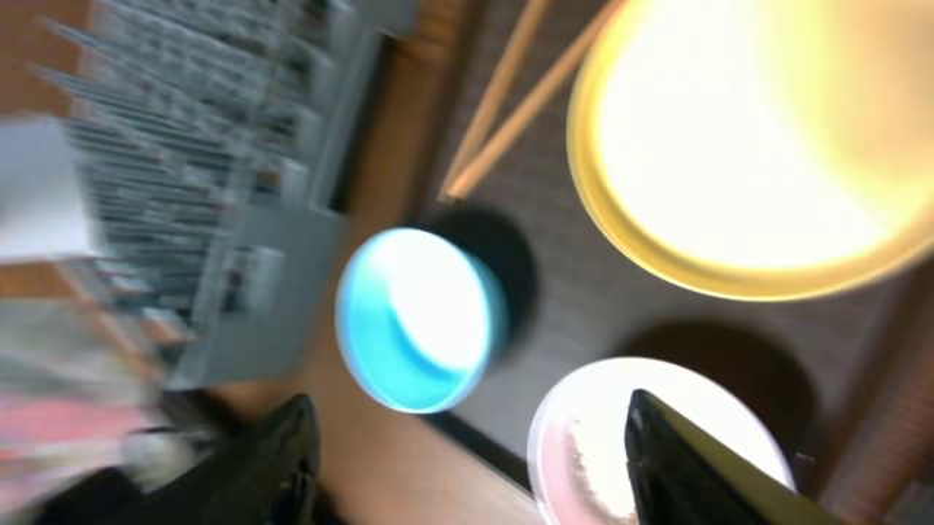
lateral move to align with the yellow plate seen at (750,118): right by 15.3 cm
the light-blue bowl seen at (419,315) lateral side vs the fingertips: left
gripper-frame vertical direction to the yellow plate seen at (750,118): up
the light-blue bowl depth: 36.2 cm
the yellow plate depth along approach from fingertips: 19.0 cm
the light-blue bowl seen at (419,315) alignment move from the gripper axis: left by 3.5 cm / down by 11.8 cm
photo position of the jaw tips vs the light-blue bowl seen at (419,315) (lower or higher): lower
